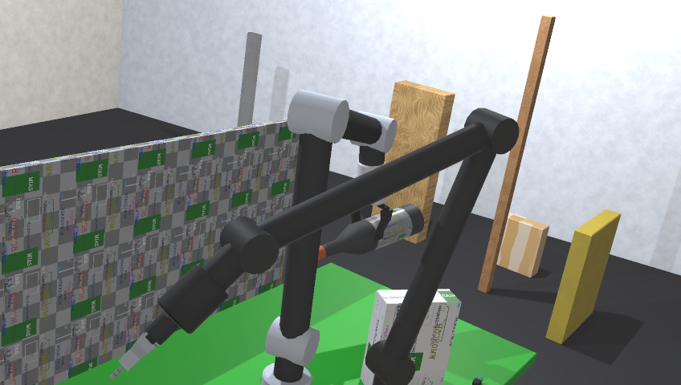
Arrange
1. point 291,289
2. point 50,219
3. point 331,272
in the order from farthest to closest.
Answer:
point 331,272
point 50,219
point 291,289

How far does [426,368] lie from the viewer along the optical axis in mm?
1545

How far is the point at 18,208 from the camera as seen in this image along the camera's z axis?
141.5 centimetres

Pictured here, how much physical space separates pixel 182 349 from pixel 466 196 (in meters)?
0.712

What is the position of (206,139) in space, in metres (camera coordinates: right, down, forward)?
(-0.317, -0.125, 1.780)

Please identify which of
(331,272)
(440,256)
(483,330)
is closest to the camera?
(440,256)

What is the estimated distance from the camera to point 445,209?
4.124 ft

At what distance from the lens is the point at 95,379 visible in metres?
1.430

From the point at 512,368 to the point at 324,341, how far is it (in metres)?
0.431

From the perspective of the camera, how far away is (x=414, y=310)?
50.21 inches

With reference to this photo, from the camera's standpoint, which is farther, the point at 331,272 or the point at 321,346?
the point at 331,272

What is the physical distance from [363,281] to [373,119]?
0.599 metres

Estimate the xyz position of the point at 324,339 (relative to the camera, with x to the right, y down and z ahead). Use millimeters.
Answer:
(-35, 334, 1699)

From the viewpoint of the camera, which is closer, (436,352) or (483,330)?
(436,352)

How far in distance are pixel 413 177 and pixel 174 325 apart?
0.425 meters

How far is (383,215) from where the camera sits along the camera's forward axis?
65.67 inches

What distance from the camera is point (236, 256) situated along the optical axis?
1043 millimetres

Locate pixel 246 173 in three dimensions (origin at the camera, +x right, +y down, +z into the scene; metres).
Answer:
(-0.244, -0.049, 1.942)

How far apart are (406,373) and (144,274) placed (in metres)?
0.739

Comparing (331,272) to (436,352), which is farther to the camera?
(331,272)

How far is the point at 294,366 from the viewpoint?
4.749ft

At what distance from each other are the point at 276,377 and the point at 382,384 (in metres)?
0.254

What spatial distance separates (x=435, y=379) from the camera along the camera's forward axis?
1564 mm
